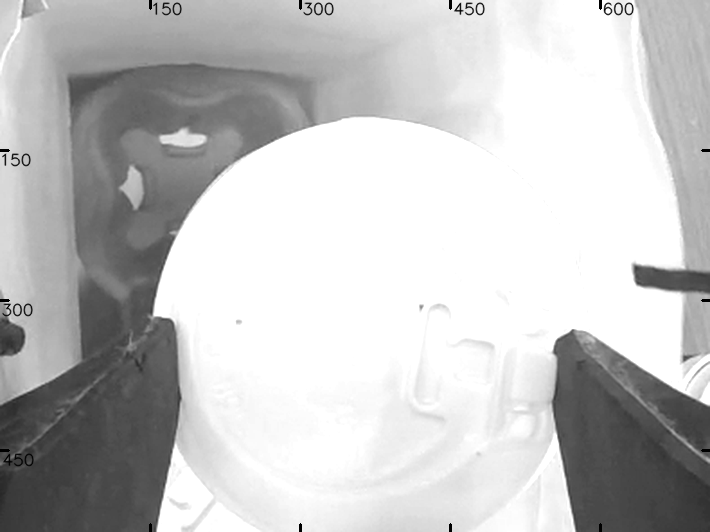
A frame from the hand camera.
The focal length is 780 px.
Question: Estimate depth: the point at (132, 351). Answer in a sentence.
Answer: From where the picture was taken, the point at (132, 351) is about 12.5 cm away.

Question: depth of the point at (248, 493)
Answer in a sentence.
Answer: The point at (248, 493) appears at a camera distance of 14.8 cm.

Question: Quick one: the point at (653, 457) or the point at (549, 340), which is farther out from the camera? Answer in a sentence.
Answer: For the point at (549, 340) versus the point at (653, 457), the deeper object is the point at (549, 340).

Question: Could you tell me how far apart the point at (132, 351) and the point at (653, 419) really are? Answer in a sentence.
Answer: A straight line from the point at (132, 351) to the point at (653, 419) would be 7.8 cm long.

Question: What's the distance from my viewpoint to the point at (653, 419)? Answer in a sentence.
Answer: The point at (653, 419) appears at a camera distance of 9.5 cm.

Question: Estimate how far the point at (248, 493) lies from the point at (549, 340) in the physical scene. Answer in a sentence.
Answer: As the crow flies, the point at (549, 340) to the point at (248, 493) is 6.4 cm.

